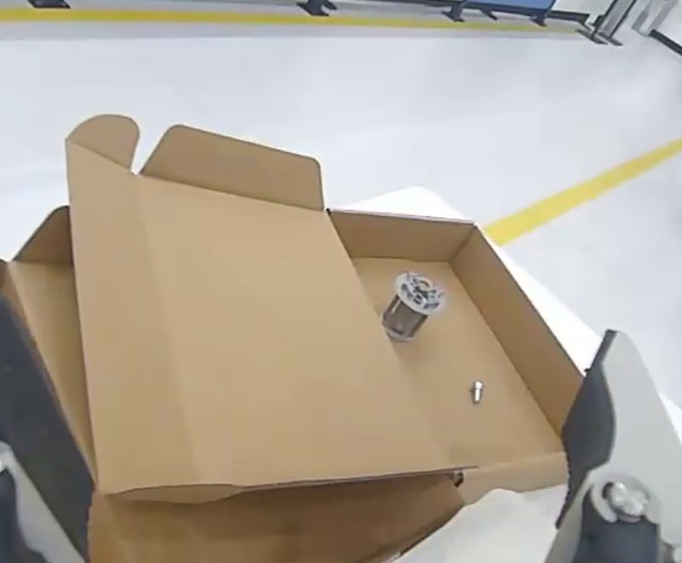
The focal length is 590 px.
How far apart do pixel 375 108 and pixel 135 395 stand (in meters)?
2.23

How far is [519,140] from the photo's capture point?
2.77 meters

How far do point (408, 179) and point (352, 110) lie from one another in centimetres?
41.7

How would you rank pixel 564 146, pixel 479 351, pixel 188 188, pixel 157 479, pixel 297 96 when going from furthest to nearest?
pixel 564 146, pixel 297 96, pixel 479 351, pixel 188 188, pixel 157 479

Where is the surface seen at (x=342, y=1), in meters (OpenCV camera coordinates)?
(0.005, -1.475, 3.185)

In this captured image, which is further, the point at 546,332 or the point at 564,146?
the point at 564,146

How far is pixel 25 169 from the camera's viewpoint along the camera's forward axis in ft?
4.57

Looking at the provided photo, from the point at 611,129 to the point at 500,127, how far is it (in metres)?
0.95

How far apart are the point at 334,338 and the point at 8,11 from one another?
196.9 cm

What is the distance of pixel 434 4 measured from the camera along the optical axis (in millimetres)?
3428

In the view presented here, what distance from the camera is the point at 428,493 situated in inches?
18.04

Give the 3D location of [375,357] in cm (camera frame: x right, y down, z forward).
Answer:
(3.0, 6.5, 51.3)

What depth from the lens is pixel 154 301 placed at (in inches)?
16.43

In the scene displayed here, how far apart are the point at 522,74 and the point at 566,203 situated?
1296mm

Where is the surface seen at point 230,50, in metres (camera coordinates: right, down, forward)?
(-0.426, -0.889, 2.271)

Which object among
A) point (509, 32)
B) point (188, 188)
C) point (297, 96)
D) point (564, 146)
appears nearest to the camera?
point (188, 188)

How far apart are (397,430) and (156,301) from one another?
0.21m

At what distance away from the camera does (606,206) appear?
2.63 metres

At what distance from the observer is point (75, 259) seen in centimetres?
38.2

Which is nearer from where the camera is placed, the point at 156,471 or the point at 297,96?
the point at 156,471

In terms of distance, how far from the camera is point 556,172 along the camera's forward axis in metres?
2.67

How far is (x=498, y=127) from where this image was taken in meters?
2.78

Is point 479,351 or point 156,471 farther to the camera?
point 479,351
